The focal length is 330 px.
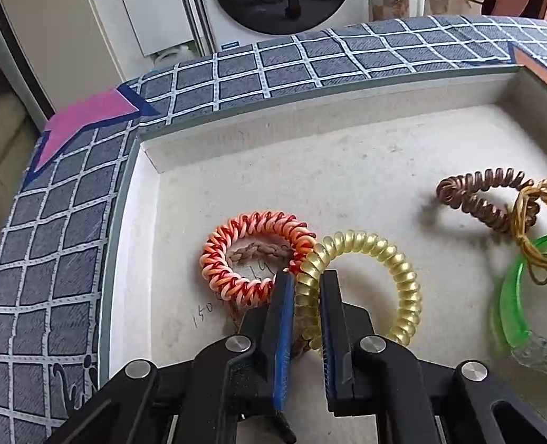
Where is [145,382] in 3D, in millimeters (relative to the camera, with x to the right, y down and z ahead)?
(-31, 39, 67)

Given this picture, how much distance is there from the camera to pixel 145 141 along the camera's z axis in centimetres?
19.5

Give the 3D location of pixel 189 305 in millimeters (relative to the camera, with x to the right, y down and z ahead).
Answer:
(-43, 42, 156)

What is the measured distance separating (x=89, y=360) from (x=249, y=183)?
141 mm

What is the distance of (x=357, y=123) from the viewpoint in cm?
20.4

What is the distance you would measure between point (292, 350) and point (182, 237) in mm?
90

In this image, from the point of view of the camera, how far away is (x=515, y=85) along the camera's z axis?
18.3cm

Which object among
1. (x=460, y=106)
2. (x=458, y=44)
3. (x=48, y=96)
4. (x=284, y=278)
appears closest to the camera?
(x=284, y=278)

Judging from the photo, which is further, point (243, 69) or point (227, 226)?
point (243, 69)

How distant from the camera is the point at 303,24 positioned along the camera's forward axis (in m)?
1.011

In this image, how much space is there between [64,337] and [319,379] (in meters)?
0.150

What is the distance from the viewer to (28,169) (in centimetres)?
27.0

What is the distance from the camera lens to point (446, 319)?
12.5cm

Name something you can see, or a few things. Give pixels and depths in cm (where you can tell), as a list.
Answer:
- brown spiral band (477,185)
- yellow spiral band (394,268)
- shallow white tray (357,131): 20.3 cm
- cord (537,253)
- pink star (94,110): 30.5 cm
- orange spiral band (252,243)

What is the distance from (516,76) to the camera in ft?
0.587

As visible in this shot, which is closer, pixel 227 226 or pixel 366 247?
pixel 366 247

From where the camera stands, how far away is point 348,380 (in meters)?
0.072

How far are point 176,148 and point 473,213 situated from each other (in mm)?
179
